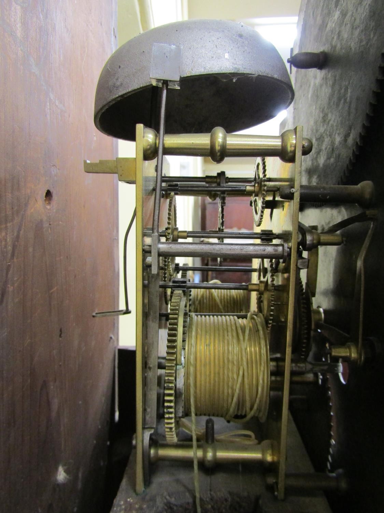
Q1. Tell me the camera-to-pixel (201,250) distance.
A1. 7.3 inches

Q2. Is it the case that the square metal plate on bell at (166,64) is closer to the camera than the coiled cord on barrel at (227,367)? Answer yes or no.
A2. yes

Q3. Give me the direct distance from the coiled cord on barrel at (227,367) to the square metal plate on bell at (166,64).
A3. 5.3 inches

